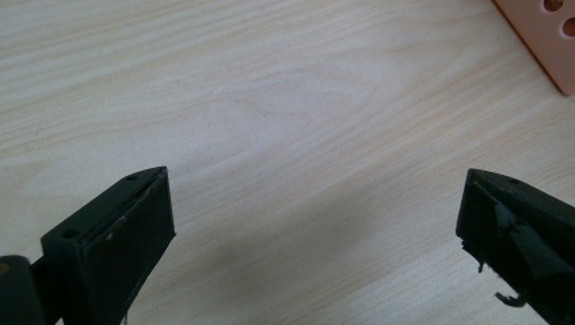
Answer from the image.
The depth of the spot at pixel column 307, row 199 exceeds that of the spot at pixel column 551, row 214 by 7 cm.
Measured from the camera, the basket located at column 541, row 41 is 15 cm away.
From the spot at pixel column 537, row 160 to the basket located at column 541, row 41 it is 6 cm.
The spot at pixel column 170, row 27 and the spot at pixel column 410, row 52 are 12 cm apart.
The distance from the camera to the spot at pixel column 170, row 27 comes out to 15 cm.
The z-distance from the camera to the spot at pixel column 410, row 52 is 15 cm.
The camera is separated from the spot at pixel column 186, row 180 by 13 cm.
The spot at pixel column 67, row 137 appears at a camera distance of 13 cm.
